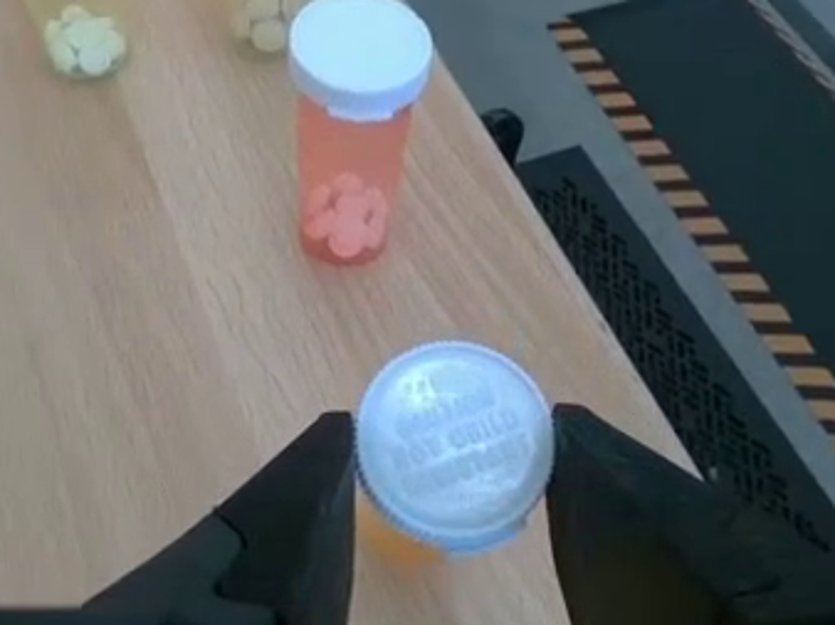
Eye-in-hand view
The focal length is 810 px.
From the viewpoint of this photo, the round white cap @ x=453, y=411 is 10 centimetres away.
